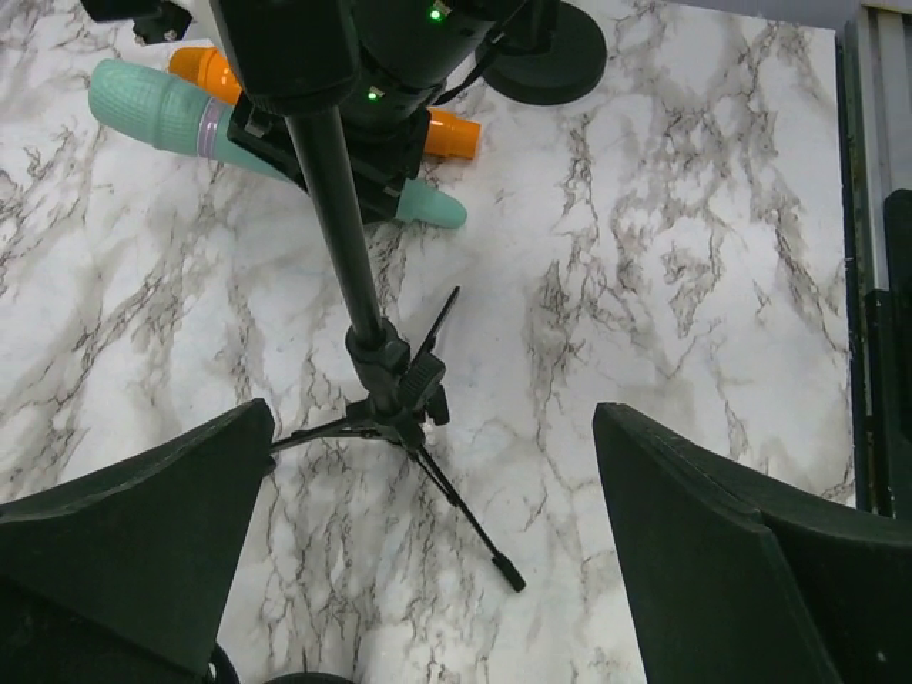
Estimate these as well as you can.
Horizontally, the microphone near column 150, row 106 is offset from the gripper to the left.
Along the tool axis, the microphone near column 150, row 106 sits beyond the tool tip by 234 millimeters.
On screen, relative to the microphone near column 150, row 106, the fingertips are lower.
